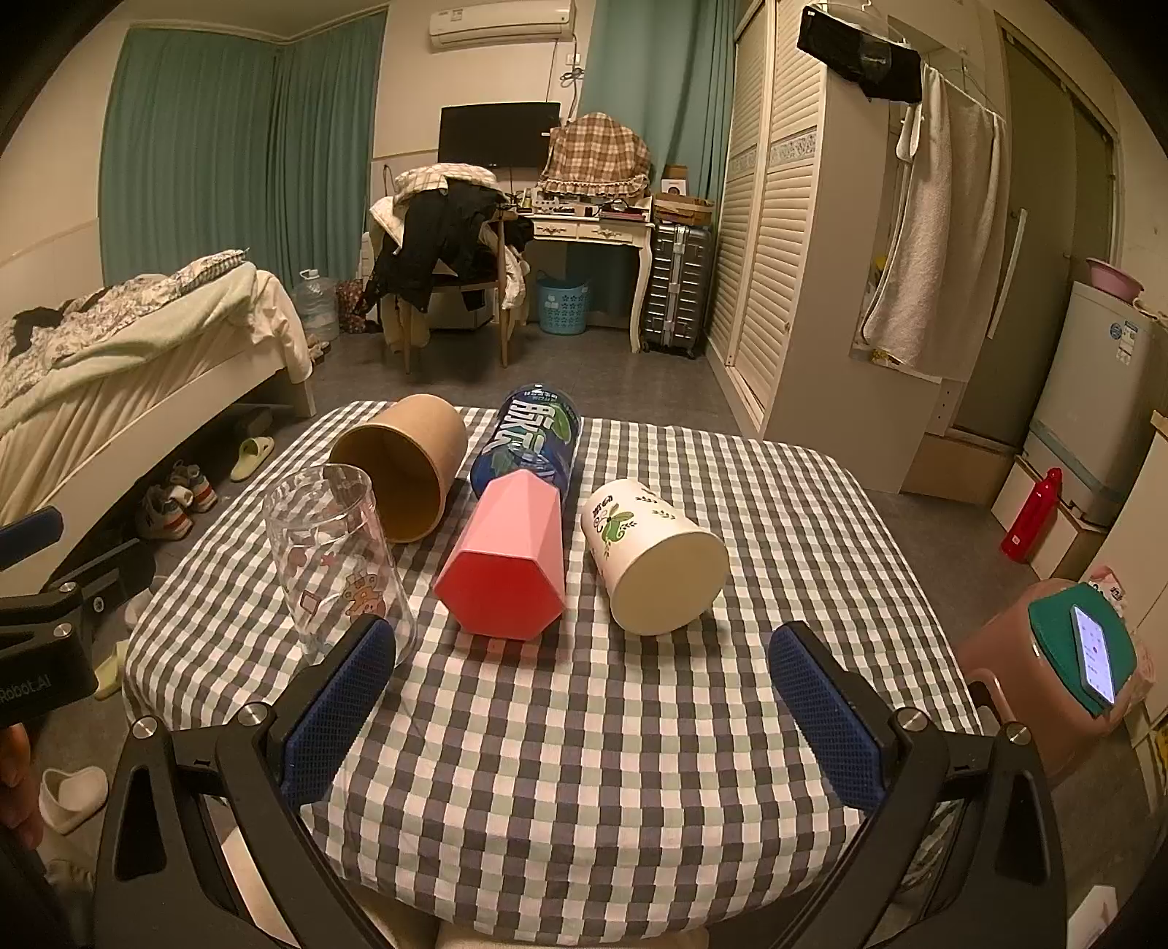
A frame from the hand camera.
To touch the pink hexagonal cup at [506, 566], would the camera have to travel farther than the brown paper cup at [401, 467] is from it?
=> no
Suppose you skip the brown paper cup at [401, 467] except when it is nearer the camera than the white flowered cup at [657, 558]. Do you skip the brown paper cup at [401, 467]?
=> yes
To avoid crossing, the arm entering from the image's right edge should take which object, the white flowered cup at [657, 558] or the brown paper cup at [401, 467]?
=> the white flowered cup
